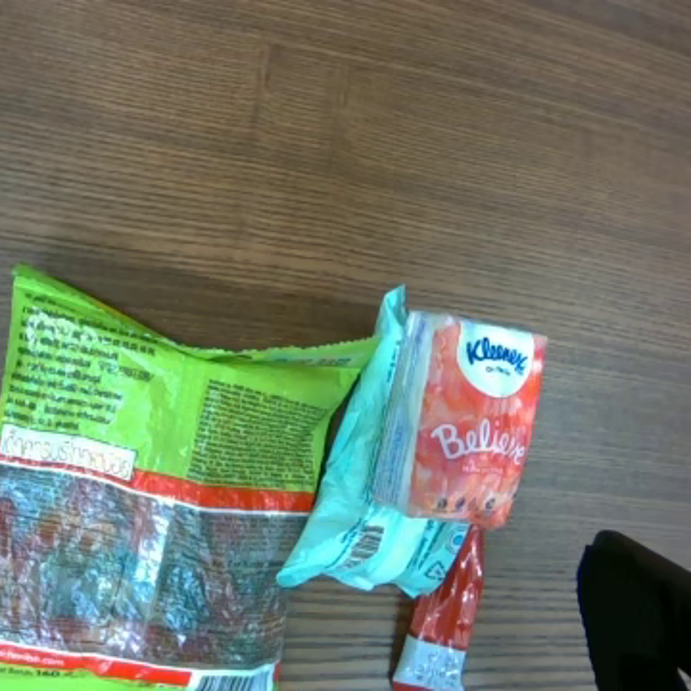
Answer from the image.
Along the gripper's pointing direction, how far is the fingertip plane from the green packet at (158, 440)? Approx. 0.121 meters.
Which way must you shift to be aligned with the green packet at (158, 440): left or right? It's left for the green packet at (158, 440).
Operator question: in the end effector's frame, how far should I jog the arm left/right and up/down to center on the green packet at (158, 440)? Shift 0.042 meters left and 0.060 meters down.
